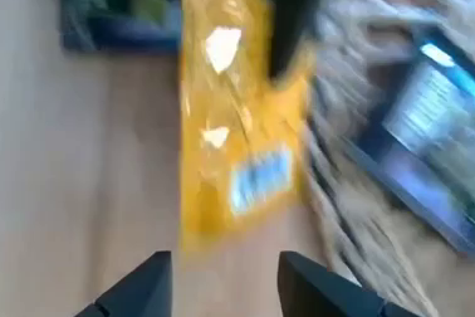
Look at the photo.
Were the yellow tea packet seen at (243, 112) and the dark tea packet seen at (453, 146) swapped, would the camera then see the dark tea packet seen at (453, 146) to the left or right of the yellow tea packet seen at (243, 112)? left
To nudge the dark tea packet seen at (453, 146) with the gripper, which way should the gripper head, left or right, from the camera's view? right
